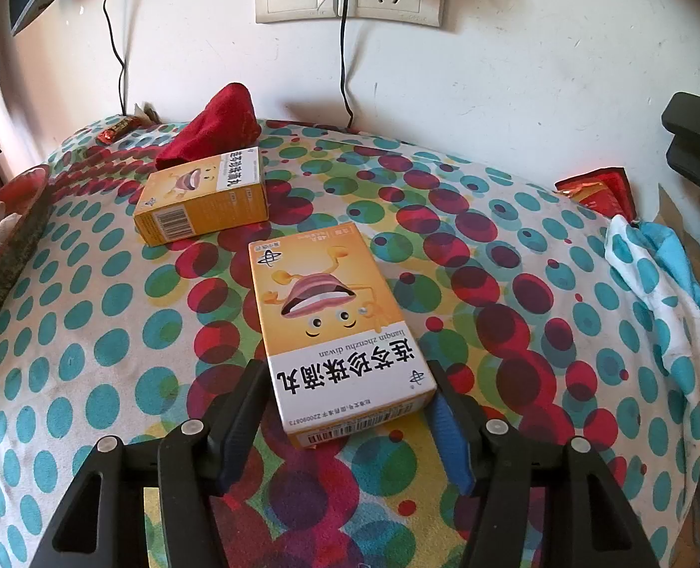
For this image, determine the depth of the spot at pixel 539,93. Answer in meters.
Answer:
0.178 meters
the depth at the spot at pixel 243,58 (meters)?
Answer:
0.240 meters
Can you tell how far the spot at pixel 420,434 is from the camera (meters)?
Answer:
0.108 meters
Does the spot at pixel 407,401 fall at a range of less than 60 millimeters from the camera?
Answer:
No
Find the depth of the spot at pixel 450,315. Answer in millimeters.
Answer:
144 millimeters
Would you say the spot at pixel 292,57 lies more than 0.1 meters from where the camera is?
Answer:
Yes
